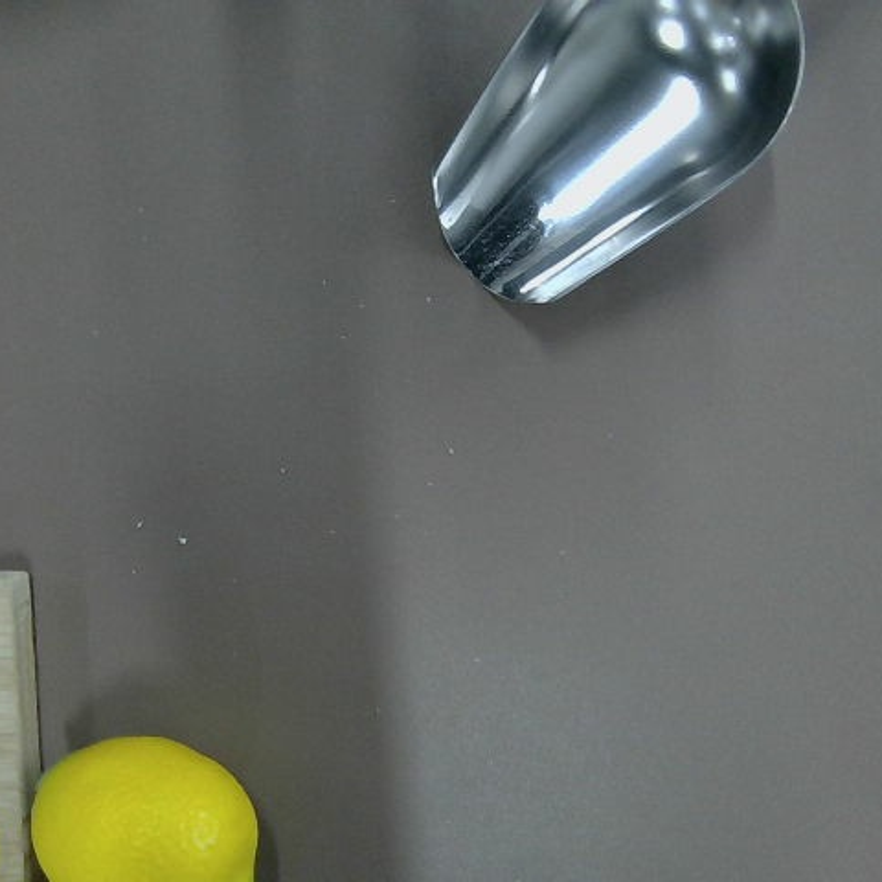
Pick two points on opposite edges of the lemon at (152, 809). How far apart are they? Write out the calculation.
True size ≈ 8.0 cm
Edge pixels: (33, 809), (252, 809)
Apparent size = 252 - 33 = 219 px
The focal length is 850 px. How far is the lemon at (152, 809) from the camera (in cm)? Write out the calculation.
Depth = focal length · true size / apparent size = 850 · 8.0 / 219 = 31.1 cm
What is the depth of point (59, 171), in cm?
35.8
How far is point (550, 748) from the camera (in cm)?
35.2
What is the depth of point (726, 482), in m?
0.346
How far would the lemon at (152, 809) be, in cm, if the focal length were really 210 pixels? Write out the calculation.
Depth = focal length · true size / apparent size = 210 · 8.0 / 219 = 7.7 cm
